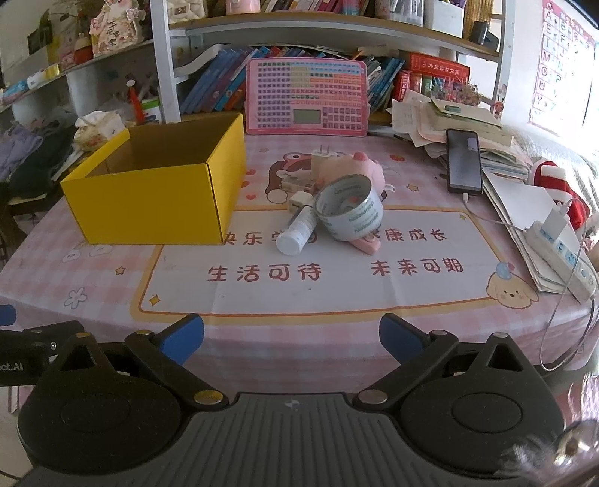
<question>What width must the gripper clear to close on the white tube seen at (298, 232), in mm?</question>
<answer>The width across the white tube seen at (298, 232) works out to 29 mm.</answer>
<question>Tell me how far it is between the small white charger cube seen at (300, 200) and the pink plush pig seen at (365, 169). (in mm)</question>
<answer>A string stretched from the small white charger cube seen at (300, 200) to the pink plush pig seen at (365, 169) would measure 107 mm.</answer>
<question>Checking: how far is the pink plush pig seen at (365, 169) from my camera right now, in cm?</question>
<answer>The range from the camera to the pink plush pig seen at (365, 169) is 38.3 cm.</answer>
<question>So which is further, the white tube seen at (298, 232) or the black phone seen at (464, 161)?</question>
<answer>In terms of distance to the camera, between the white tube seen at (298, 232) and the black phone seen at (464, 161) the larger belongs to the black phone.</answer>
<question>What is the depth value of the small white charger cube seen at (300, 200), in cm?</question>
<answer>The small white charger cube seen at (300, 200) has a depth from the camera of 39.7 cm.</answer>
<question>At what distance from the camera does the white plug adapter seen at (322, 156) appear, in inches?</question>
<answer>Relative to the camera, the white plug adapter seen at (322, 156) sits at a depth of 18.1 in.</answer>
